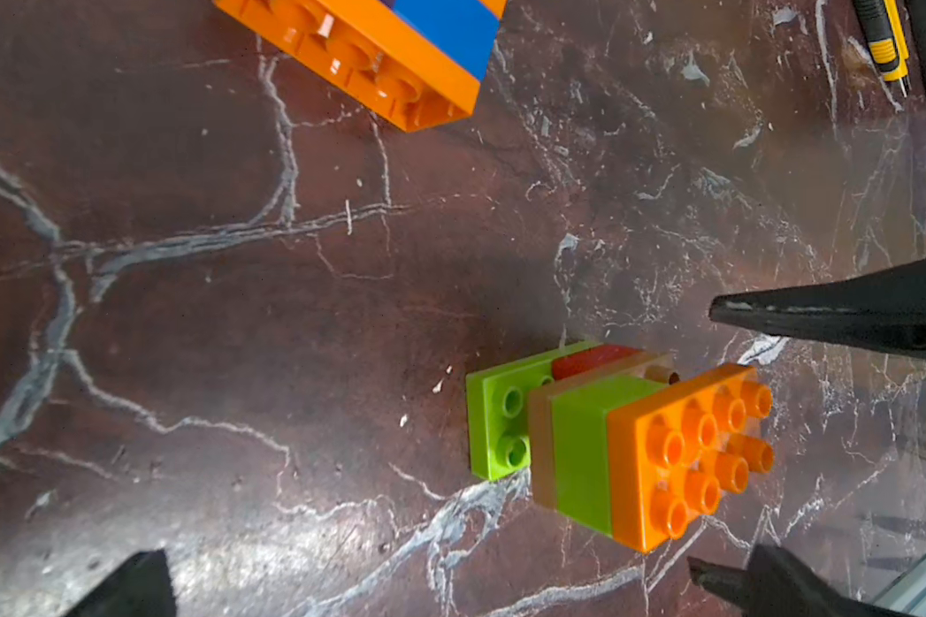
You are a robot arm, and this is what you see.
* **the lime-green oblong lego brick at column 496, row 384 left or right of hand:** right
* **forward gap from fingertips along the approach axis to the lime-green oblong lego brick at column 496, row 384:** 9 centimetres
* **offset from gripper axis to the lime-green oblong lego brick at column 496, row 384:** 1 centimetre to the right and 4 centimetres down
